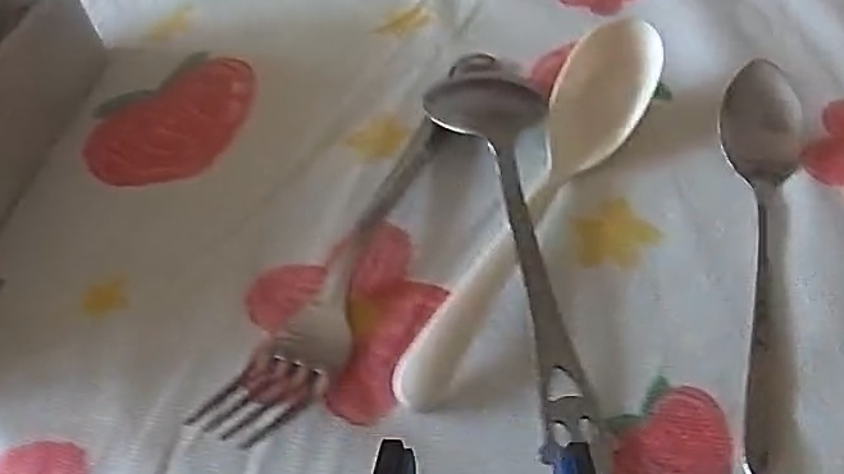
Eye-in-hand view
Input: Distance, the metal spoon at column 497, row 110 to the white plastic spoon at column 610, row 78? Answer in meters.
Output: About 0.040 metres
